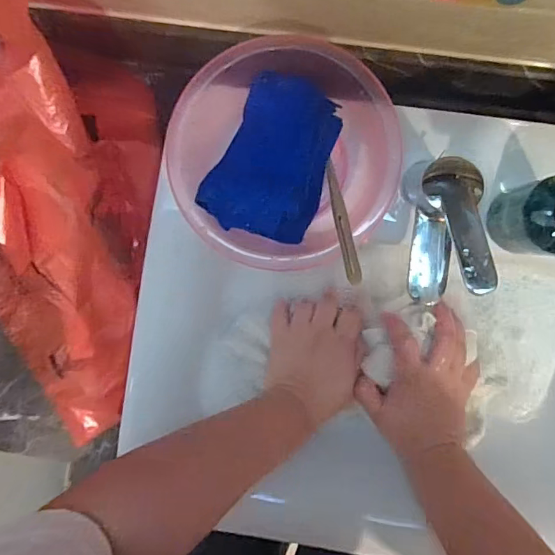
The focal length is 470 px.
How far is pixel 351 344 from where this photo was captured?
50.4 cm

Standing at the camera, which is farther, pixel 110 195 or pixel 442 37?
pixel 110 195

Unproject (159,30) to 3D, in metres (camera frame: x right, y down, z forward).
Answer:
(-0.122, -0.260, 0.477)

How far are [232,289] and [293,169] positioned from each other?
0.167 meters

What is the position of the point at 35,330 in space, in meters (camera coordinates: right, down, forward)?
(-0.294, 0.059, 0.617)

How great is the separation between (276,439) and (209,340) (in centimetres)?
13.2

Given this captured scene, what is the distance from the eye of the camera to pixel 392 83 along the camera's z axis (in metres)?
0.552

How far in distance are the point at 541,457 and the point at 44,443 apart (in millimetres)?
573

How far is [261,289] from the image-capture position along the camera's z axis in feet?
1.770

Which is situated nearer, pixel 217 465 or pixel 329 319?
pixel 217 465

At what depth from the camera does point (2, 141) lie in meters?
0.506

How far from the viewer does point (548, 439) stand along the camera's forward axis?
499 millimetres

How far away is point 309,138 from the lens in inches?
16.69

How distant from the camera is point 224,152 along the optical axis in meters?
0.433

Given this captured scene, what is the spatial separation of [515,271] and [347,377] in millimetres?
229

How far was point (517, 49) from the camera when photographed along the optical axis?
15.79 inches

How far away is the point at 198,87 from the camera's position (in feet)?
1.319

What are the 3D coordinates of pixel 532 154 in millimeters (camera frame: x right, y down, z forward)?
(251, -122, 430)

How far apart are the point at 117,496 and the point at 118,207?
276 mm

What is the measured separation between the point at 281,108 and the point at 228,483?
0.332m

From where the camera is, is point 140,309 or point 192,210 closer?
point 192,210
